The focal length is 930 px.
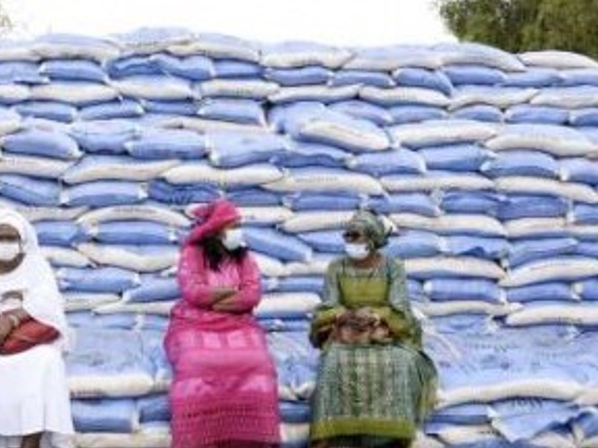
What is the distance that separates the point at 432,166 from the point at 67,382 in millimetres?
2448

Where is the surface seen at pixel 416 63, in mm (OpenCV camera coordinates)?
(736, -1024, 6008)

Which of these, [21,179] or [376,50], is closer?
[21,179]

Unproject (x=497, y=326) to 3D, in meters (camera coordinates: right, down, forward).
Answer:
(1.11, 0.58, 5.49)

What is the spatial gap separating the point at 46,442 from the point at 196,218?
4.40 ft

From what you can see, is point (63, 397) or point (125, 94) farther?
point (125, 94)

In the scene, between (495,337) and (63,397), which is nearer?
(63,397)

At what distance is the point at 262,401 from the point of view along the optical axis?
4115 mm

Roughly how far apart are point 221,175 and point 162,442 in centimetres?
155

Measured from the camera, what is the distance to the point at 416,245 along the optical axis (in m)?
5.27

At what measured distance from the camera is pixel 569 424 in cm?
457

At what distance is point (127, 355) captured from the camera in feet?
14.7

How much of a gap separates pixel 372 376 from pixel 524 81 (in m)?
2.79

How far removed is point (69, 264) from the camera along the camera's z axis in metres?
5.05

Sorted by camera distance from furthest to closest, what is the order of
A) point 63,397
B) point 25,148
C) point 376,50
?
point 376,50, point 25,148, point 63,397

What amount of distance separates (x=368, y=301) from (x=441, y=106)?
1.83 m

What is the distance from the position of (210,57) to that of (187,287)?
6.34 feet

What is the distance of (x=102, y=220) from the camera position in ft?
16.6

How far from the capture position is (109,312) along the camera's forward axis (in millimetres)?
5084

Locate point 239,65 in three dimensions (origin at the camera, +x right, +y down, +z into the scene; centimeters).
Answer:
(-37, -100, 583)

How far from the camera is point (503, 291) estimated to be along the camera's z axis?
5.46 metres

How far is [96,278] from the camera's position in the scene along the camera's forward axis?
5.04 metres

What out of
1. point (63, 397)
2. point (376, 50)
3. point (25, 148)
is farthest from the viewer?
point (376, 50)
